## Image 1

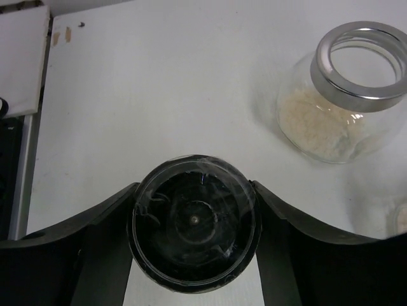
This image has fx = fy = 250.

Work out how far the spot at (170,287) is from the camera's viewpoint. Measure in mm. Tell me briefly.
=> 104 mm from the camera.
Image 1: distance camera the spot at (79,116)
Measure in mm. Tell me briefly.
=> Estimated at 298 mm.
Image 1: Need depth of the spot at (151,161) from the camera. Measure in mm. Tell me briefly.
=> It's roughly 266 mm from the lens.
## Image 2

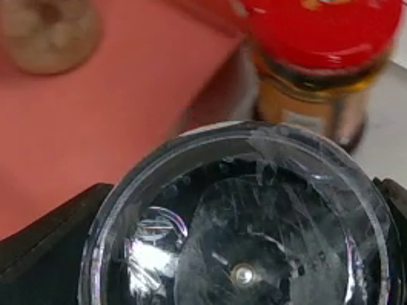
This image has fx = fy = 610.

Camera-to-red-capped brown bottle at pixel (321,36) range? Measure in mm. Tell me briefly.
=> Looks like 227 mm.
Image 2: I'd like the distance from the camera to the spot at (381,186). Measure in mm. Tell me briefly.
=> Roughly 134 mm from the viewpoint.
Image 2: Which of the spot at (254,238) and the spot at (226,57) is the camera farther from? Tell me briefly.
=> The spot at (226,57), I'd say.
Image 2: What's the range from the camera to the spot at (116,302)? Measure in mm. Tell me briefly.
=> It's roughly 113 mm from the lens.
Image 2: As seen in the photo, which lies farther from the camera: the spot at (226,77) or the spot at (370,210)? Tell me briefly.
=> The more distant is the spot at (226,77).
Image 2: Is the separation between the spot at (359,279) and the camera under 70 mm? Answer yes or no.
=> no
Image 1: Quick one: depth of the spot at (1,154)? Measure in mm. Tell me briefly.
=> 277 mm, roughly.
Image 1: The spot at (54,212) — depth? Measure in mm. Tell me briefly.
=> I'd say 256 mm.
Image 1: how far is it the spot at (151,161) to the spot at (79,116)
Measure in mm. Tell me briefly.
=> My estimate is 111 mm.
